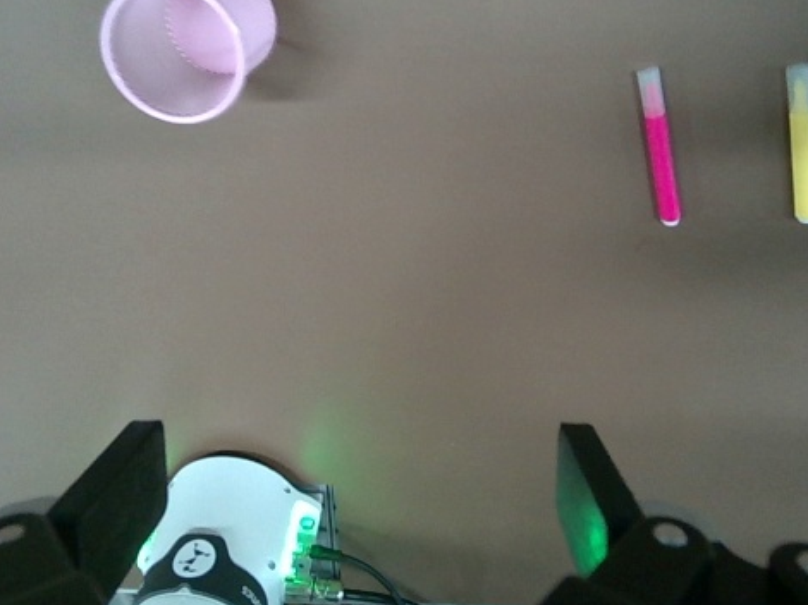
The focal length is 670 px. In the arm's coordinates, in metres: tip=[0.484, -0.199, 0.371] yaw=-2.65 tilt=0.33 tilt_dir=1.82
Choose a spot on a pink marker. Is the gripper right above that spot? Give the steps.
Pink marker: pixel (664, 179)
Where the gripper would land: (428, 101)
Gap right in the picture ≈ 0.184 m
Gap up in the picture ≈ -0.061 m
Picture right, in the arm's axes = (cos(yaw), sin(yaw)) = (cos(-2.65), sin(-2.65)) = (-0.882, -0.472)
Picture up, in the arm's axes = (-sin(yaw), cos(yaw)) = (0.472, -0.882)
Move = gap right · picture right + gap up · picture up = 0.184 · (-0.882, -0.472) + (-0.061) · (0.472, -0.882) = (-0.191, -0.033) m
Target = tip + move = (0.484, -0.199) + (-0.191, -0.033) = (0.293, -0.232) m
Distance to move = √((-0.191)² + (-0.033)²) = 0.194 m
Lined up (within 0.02 m)? 0.194 ≥ 0.02, so no
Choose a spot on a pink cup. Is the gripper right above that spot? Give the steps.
Pink cup: pixel (183, 38)
Where the gripper would land: (428, 101)
Gap right in the picture ≈ -0.179 m
Gap up in the picture ≈ 0.052 m
Picture right, in the arm's axes = (cos(yaw), sin(yaw)) = (cos(-2.65), sin(-2.65)) = (-0.882, -0.472)
Picture up, in the arm's axes = (-sin(yaw), cos(yaw)) = (0.472, -0.882)
Move = gap right · picture right + gap up · picture up = -0.179 · (-0.882, -0.472) + 0.052 · (0.472, -0.882) = (0.182, 0.039) m
Target = tip + move = (0.484, -0.199) + (0.182, 0.039) = (0.666, -0.160) m
Distance to move = √(0.182² + 0.039²) = 0.186 m
Lined up (within 0.02 m)? 0.186 ≥ 0.02, so no
